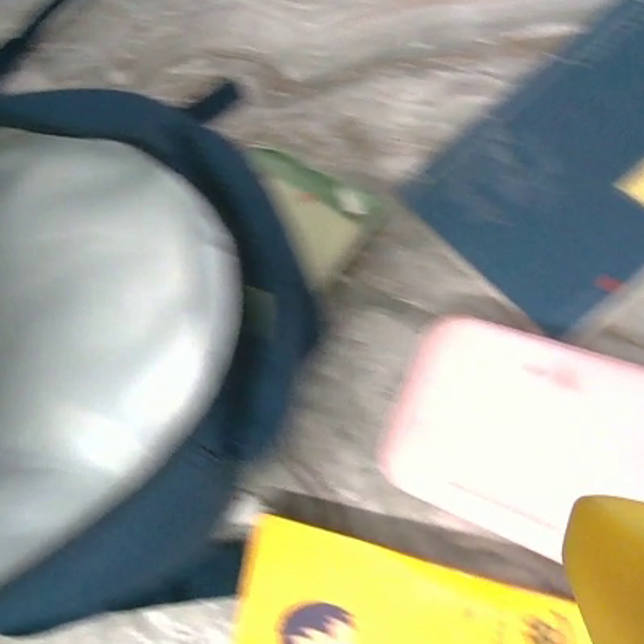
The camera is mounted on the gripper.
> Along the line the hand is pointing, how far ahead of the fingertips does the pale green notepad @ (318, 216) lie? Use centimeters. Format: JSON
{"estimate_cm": 30}
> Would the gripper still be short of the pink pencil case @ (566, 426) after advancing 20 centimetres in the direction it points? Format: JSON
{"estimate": false}
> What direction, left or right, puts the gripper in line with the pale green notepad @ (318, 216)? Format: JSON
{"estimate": "right"}
